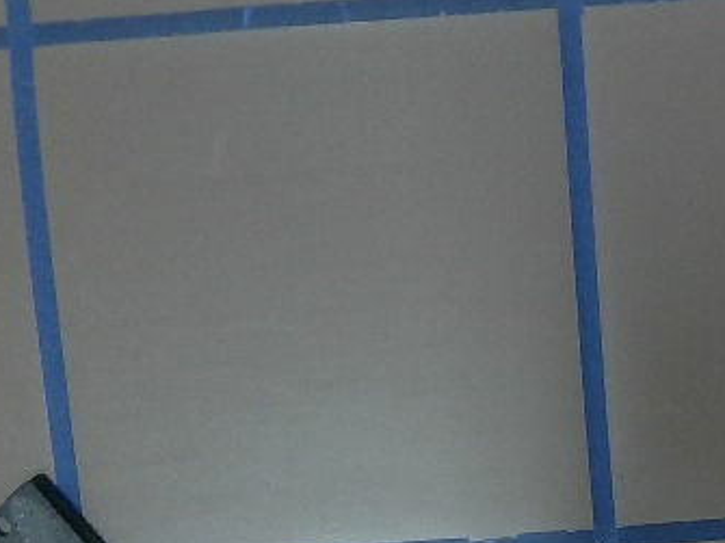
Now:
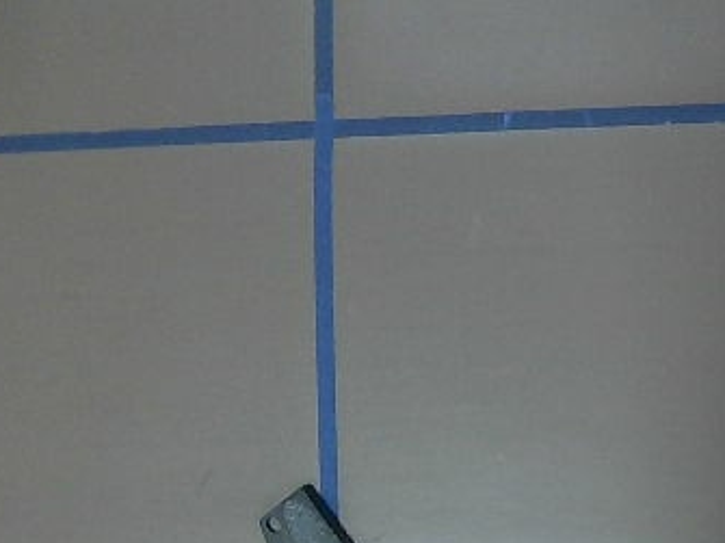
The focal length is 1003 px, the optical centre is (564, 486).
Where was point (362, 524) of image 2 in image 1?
[111, 518]
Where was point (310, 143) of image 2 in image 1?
[4, 55]
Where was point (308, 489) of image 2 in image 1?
[39, 481]
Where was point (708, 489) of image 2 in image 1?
[520, 450]
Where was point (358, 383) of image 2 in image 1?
[90, 349]
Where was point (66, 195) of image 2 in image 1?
out of view
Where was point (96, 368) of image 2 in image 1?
out of view
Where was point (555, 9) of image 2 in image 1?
out of view
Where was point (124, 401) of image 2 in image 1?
out of view
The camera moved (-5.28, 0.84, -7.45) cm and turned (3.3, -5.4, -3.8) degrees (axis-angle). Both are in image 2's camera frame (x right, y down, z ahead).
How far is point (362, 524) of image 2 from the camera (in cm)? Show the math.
Match in image 1: (111, 518)
Lens distortion: small
Without the rotation = (111, 518) rotated by (-3.3, 5.4, 3.8) degrees = (216, 548)
Parallax in x = 216 - 362 = -146 px
Pixels from centre = 216 - 564 = -348 px
Depth = (focal length × move right - pixels from centre × move ahead) / parallax = (1003 × (-5.28) - (-348) × (-7.45)) / (-146) = (-5295.84 - 2592.6) / (-146) = -7888.44 / (-146) = 54.0 cm
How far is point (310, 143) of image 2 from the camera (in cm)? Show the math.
Match in image 1: (4, 55)
Lens distortion: small
Without the rotation = (4, 55) rotated by (-3.3, 5.4, 3.8) degrees = (158, 109)
Parallax in x = 158 - 310 = -152 px
Pixels from centre = 158 - 564 = -406 px
Depth = (focal length × move right - pixels from centre × move ahead) / parallax = (1003 × (-5.28) - (-406) × (-7.45)) / (-152) = (-5295.84 - 3024.7) / (-152) = -8320.54 / (-152) = 54.7 cm
